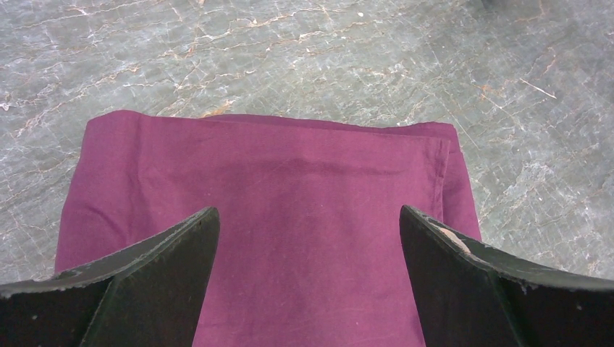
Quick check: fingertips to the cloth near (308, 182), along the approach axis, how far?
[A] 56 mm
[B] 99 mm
B
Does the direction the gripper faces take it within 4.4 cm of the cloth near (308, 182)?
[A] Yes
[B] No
B
